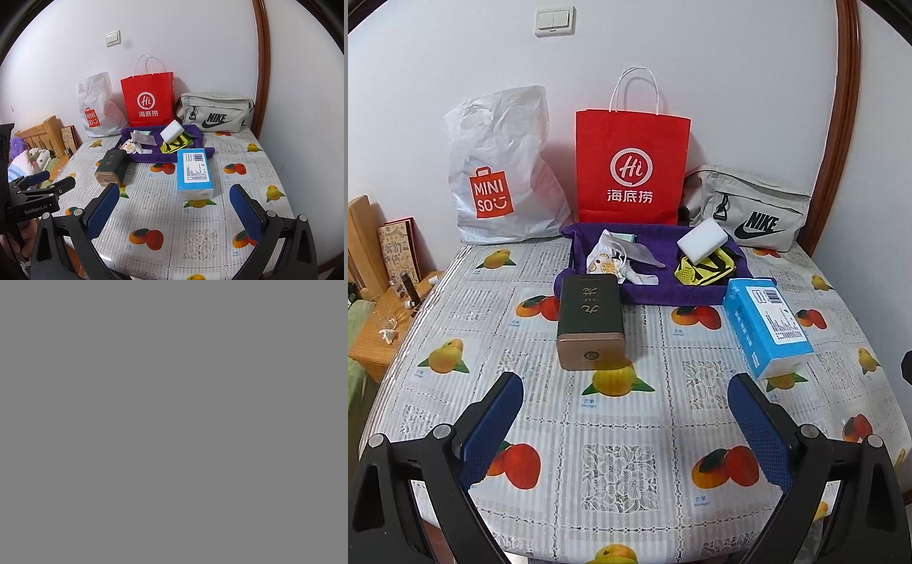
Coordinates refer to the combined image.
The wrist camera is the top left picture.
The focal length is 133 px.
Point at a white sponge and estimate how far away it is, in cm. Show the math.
Pixel: (172, 131)
Opposite edges: (163, 139), (180, 124)
Span in pixels = √((180 − 163)² + (139 − 124)²) = 23 px
Actual span ≈ 8.4 cm
Distance = focal length × actual span ÷ span in pixels = 133 × 8.4 ÷ 23 = 48.6 cm
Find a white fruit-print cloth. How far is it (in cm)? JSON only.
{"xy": [133, 146], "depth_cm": 49.7}
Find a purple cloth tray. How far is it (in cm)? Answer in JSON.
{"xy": [146, 158], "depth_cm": 45.3}
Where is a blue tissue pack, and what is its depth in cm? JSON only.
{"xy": [194, 172], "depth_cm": 34.4}
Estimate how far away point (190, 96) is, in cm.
56.7
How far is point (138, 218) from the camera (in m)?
0.297
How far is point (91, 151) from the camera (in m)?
0.543
